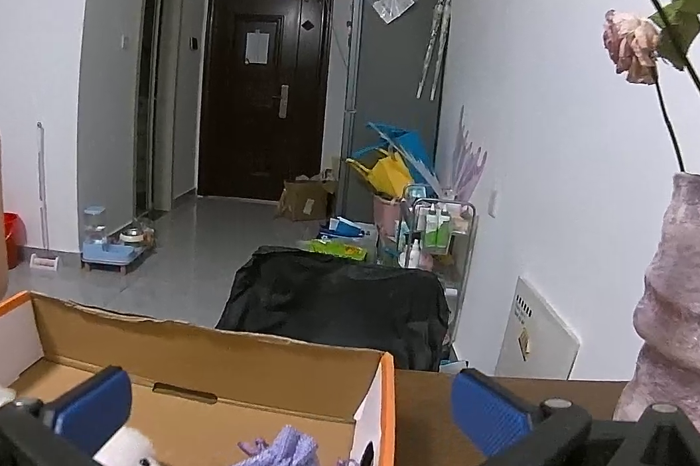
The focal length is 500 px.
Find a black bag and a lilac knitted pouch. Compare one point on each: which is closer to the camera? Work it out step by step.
Black bag: at (323, 299), depth ~ 113.6 cm
Lilac knitted pouch: at (293, 451), depth ~ 28.4 cm
Comparison: 28.4 < 113.6
Closer: lilac knitted pouch
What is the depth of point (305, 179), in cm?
443.0
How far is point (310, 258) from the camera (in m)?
1.168
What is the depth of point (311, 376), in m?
0.382
